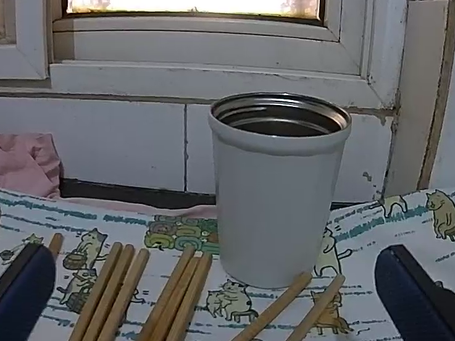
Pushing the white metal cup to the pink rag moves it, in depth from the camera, farther
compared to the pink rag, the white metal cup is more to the right in this shot.
